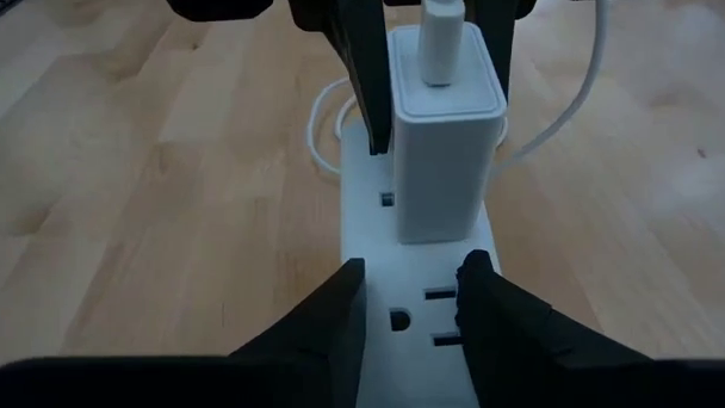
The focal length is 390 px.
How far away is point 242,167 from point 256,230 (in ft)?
0.171

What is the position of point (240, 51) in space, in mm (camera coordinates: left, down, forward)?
(103, -128, 331)

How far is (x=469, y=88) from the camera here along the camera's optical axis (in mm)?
84

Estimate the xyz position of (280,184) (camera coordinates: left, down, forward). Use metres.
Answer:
(0.048, -0.012, 0.232)

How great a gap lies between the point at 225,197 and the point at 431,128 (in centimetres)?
17.4

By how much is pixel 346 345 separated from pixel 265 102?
0.242m

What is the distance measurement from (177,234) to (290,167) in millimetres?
74

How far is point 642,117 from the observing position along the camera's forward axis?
246mm

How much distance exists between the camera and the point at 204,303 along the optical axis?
0.608 ft

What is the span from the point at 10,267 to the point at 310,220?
159 millimetres

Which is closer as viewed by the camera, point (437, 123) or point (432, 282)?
point (437, 123)

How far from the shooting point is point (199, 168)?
0.805ft

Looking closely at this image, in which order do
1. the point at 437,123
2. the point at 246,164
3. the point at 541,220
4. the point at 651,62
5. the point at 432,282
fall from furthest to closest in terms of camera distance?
the point at 651,62 → the point at 246,164 → the point at 541,220 → the point at 432,282 → the point at 437,123

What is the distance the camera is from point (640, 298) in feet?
0.562

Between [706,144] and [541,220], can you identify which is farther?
[706,144]

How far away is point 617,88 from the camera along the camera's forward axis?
10.49 inches

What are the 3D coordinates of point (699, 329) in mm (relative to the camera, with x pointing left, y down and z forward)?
(-144, 54, 160)

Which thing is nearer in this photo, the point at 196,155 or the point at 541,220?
the point at 541,220

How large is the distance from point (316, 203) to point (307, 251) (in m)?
0.031

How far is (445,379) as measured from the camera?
9.0cm

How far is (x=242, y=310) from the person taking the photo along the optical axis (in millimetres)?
181

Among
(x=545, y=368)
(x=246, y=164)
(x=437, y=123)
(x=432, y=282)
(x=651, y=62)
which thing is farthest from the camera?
(x=651, y=62)

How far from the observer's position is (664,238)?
0.190 meters
